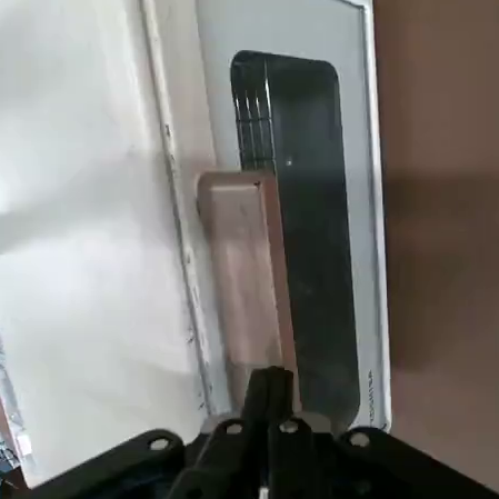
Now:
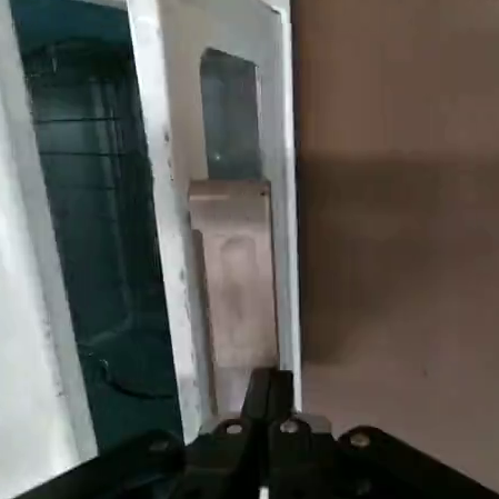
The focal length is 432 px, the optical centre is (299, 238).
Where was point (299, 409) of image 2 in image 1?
[386, 420]
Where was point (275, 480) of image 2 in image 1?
on the gripper
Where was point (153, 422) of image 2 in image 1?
hidden
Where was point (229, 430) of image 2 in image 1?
on the gripper
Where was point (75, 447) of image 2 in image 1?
hidden
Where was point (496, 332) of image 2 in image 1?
out of view
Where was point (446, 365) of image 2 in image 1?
out of view
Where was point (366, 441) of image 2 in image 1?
on the gripper
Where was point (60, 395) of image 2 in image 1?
[203, 406]
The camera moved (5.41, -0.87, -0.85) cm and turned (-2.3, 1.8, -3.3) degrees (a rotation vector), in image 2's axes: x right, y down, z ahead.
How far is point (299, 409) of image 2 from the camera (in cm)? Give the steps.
In image 1: (386, 420)
Lens distortion: small
Corrected for the turn = (386, 420) rotated by (2.3, -1.8, 3.3) degrees = (361, 403)
Parallax in x = 361 - 299 = 62 px
Pixels from centre = 361 - 299 = 62 px
Depth = (focal length · move right - pixels from centre · move ahead) / parallax = (432 · 5.41 - 62 · (-0.85)) / 62 = (2337.12 - (-52.7)) / 62 = 2389.82 / 62 = 38.5 cm
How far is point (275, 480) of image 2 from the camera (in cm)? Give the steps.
In image 1: it moves with the camera, so can't triangulate
Estimated depth ≈ 8.2 cm
